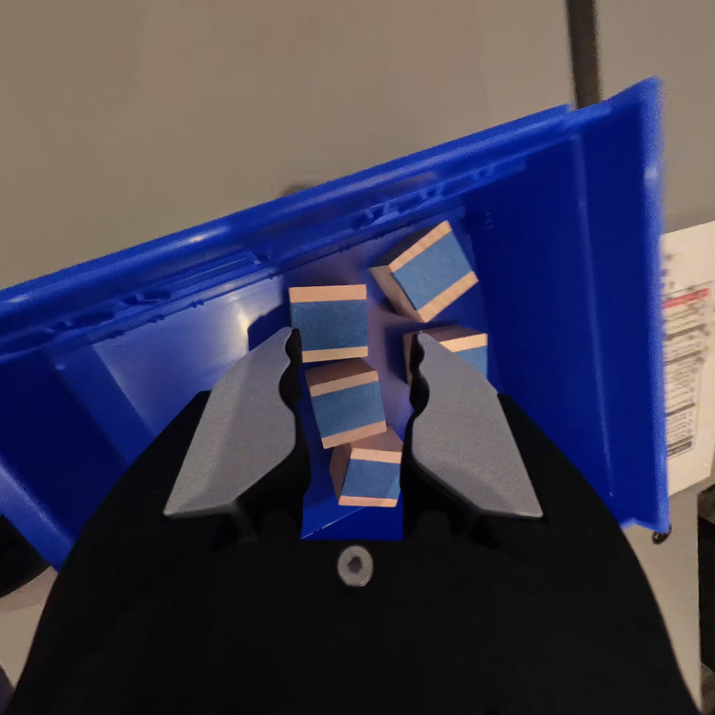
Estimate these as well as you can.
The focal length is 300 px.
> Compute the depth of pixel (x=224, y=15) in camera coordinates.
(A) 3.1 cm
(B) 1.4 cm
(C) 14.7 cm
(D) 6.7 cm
C
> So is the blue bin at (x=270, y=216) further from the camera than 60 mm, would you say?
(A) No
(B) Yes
B
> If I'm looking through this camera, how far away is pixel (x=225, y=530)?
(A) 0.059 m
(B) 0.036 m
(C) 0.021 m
A
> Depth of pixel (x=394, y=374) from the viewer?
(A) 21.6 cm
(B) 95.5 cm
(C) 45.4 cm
A
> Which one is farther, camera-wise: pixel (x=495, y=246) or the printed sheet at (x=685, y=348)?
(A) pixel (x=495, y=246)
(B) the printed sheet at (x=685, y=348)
B
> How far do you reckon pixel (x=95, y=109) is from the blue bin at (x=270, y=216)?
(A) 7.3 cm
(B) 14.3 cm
B
